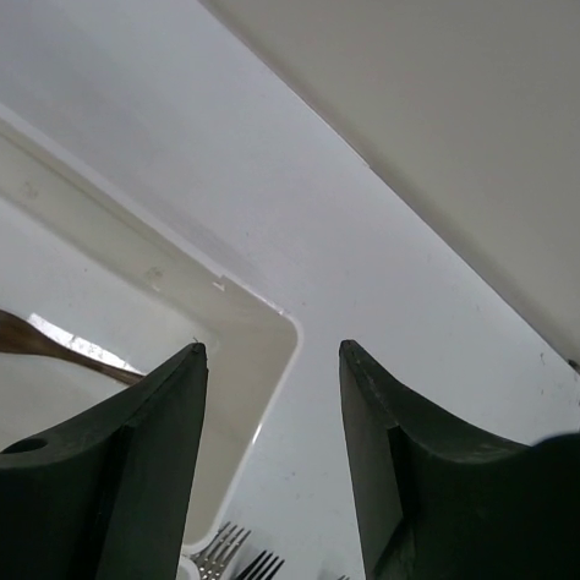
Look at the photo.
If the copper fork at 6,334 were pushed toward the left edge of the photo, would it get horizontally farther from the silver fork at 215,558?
Yes.
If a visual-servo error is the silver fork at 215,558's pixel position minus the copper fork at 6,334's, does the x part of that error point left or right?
Right.
